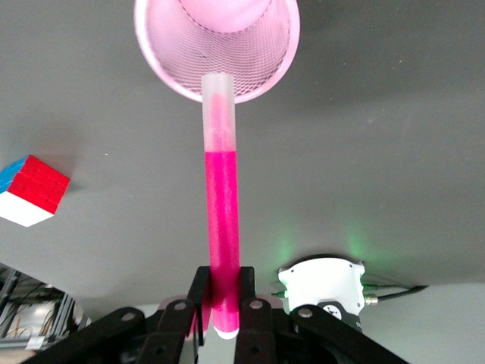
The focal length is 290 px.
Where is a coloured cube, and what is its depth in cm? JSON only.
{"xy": [32, 187], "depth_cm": 36.1}
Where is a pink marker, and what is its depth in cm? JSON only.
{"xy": [217, 85], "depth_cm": 13.3}
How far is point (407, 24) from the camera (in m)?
0.25
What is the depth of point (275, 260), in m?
0.62
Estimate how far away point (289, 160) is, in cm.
38.2
